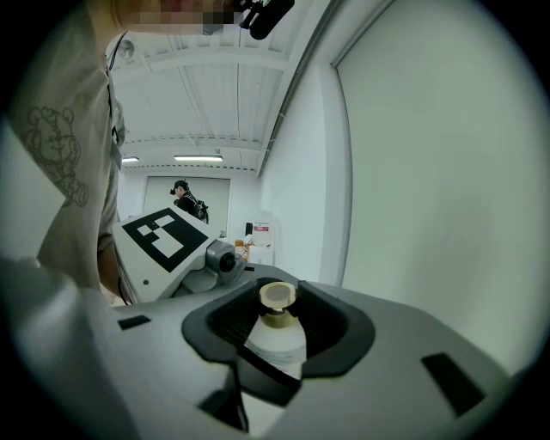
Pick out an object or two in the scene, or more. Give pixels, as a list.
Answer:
- bottle (277, 339)

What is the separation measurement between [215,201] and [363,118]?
4.759 metres

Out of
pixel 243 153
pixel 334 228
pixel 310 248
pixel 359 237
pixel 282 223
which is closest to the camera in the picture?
pixel 359 237

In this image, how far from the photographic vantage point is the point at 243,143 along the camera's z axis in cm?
255.6

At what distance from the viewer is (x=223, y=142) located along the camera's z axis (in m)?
2.473

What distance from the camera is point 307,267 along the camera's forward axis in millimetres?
753

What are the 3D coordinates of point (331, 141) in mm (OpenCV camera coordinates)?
(299, -430, 621)

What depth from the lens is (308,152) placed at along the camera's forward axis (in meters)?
0.826

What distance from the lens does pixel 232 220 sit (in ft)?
14.435

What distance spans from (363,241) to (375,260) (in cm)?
10.9

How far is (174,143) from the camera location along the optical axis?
222.7 centimetres

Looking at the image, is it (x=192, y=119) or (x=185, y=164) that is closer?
(x=192, y=119)

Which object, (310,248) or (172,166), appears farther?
(172,166)

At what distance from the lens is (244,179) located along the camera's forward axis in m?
4.472

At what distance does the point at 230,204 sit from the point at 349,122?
4.302 meters

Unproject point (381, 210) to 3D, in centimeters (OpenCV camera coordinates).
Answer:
(43.5, -3.6, 45.7)

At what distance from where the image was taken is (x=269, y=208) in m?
2.262

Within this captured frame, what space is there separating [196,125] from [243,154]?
4.805 feet
